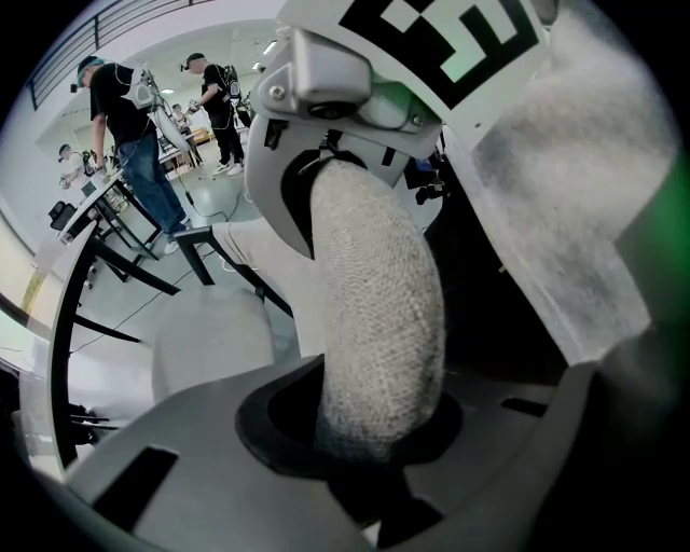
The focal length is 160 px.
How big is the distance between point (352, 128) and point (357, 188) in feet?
0.096

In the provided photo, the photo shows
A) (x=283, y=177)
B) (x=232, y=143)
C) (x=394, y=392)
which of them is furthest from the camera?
(x=232, y=143)

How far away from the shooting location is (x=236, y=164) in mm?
1799

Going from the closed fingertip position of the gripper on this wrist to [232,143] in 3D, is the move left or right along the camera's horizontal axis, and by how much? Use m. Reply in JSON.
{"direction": "left", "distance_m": 1.552}

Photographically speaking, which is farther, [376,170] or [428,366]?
[376,170]

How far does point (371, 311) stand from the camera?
0.063 metres

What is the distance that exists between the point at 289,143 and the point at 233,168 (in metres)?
2.675

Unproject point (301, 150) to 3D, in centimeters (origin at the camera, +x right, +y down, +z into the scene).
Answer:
(-2.1, -6.2, 6.7)

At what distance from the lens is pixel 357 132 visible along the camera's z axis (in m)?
0.062

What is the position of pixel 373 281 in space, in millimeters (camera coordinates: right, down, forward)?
(12, 2, 65)

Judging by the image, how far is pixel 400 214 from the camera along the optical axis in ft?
0.229

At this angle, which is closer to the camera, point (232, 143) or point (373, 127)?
point (373, 127)

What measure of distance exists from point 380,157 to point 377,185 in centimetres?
1.8

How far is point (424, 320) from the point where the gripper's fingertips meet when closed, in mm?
68

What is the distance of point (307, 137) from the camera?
62 mm

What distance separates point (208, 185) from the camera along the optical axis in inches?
63.18

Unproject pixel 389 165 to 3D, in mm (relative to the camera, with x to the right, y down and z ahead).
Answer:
(26, -65, 83)

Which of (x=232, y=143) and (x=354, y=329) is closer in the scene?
(x=354, y=329)

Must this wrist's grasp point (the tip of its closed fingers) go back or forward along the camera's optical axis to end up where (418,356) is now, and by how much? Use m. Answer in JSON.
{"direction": "back", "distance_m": 0.056}

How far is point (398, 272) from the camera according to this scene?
0.205 ft

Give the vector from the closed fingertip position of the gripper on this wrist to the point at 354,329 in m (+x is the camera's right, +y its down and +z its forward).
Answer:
(-0.004, -0.031, -0.044)

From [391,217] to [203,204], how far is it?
221.6 cm

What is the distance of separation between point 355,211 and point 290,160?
0.043 m

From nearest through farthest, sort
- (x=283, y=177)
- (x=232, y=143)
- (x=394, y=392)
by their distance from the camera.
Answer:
(x=394, y=392)
(x=283, y=177)
(x=232, y=143)

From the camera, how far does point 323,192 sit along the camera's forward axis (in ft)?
0.301

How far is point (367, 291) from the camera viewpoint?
0.066 m
